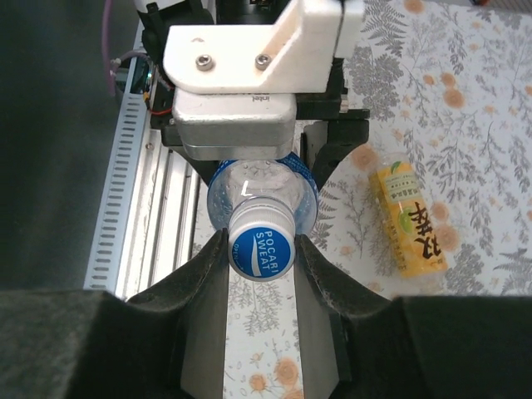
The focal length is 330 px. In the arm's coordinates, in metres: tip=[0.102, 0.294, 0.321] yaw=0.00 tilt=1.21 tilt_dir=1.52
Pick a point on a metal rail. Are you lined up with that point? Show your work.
Metal rail: pixel (150, 216)
Where the gripper would land if lowered straight down: (263, 240)
Offset right in the image ~ -0.125 m
Offset up in the image ~ 0.095 m
Image right, in the arm's axes = (cos(yaw), sin(yaw)) = (cos(0.00), sin(0.00)) = (1.000, 0.000)
Image up, in the arm's axes = (-sin(yaw), cos(yaw)) = (0.000, 1.000)
Move = offset right * image right + offset up * image up = -0.125 * (1.000, 0.000) + 0.095 * (0.000, 1.000) = (-0.125, 0.095) m
Target = tip + move = (0.102, 0.294) + (-0.125, 0.095) = (-0.023, 0.389) m
Distance to move = sqrt((-0.125)**2 + 0.095**2) = 0.157 m
Lined up (within 0.02 m)? 0.157 >= 0.02, so no
